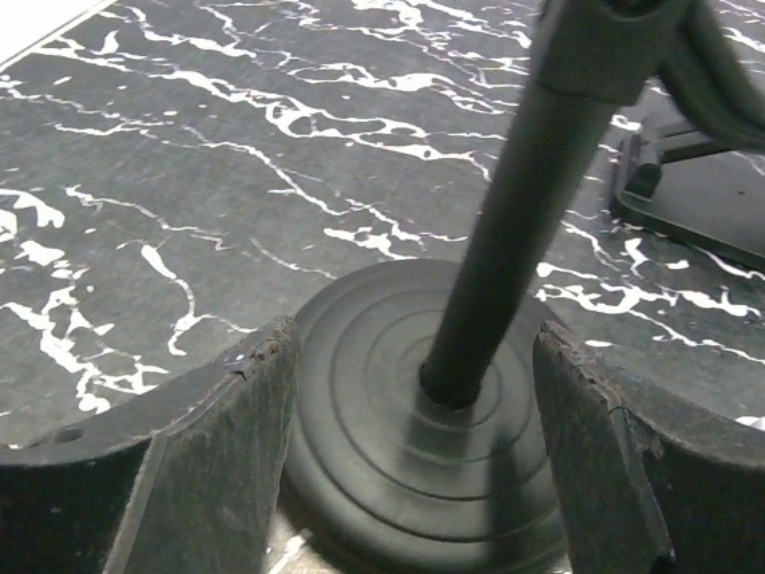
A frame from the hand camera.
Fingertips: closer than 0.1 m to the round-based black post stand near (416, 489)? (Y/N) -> Y
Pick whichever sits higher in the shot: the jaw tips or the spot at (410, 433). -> the jaw tips
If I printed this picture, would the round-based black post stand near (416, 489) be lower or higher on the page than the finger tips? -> lower
